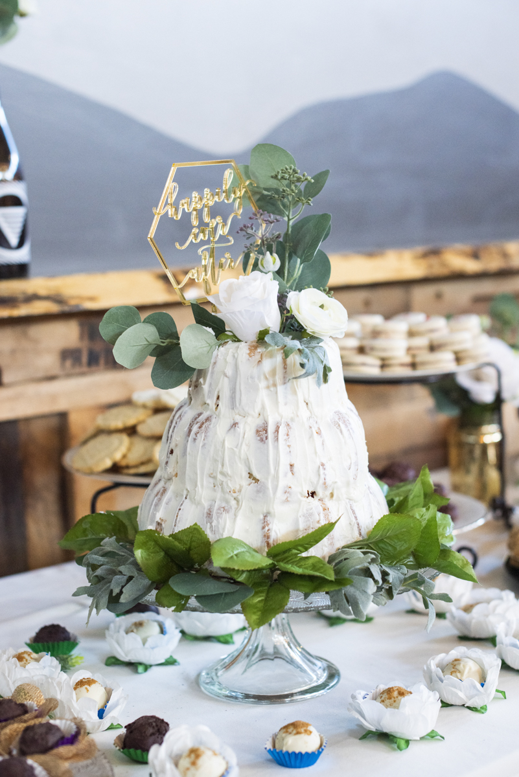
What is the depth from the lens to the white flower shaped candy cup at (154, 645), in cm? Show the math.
Edge pixels: (105, 638), (180, 638)
True span across the line of sight ≈ 8.8 cm
Span in pixels = 180 - 105 = 75 px
Focal length ≈ 780 px
Distance from the camera = focal length · true span / span in pixels = 780 · 8.8 / 75 = 91.5 cm
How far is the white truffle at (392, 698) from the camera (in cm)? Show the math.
Edge pixels: (403, 687), (385, 707)
True span across the line of sight ≈ 2.6 cm
Span in pixels = √((403 - 385)² + (707 - 687)²) = 27 px
Distance from the camera = focal length · true span / span in pixels = 780 · 2.6 / 27 = 75.1 cm
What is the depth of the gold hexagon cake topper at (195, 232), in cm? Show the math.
Edge pixels: (215, 159), (185, 304)
True span across the line of sight ≈ 15.7 cm
Span in pixels = √((215 - 185)² + (304 - 159)²) = 148 px
Distance from the camera = focal length · true span / span in pixels = 780 · 15.7 / 148 = 82.7 cm
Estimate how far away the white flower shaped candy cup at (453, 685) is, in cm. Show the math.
Edge pixels: (423, 671), (499, 671)
True span across the line of sight ≈ 7.8 cm
Span in pixels = 499 - 423 = 76 px
Distance from the camera = focal length · true span / span in pixels = 780 · 7.8 / 76 = 80.1 cm
